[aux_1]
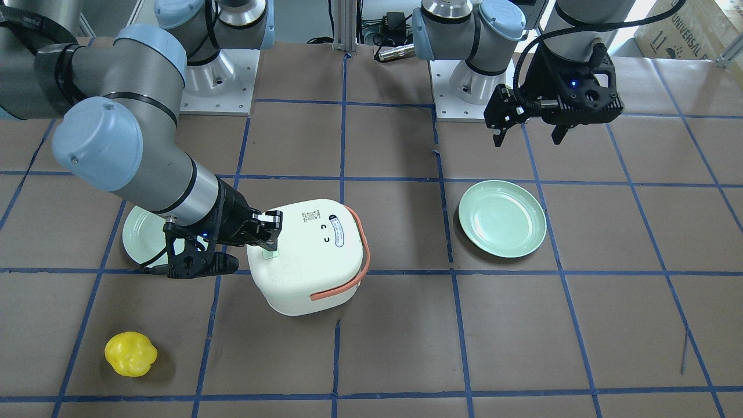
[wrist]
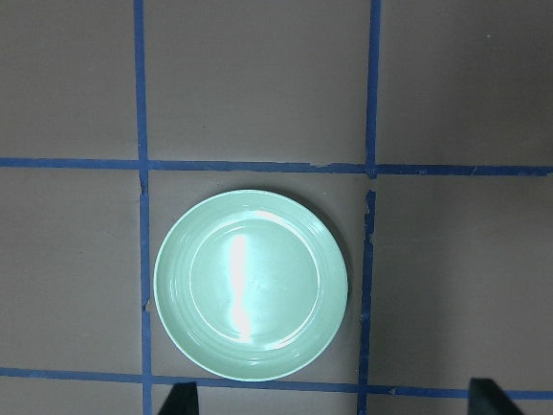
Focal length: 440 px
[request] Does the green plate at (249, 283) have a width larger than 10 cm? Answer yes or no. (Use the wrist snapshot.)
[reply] yes
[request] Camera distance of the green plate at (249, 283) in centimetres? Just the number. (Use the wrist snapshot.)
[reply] 48.2
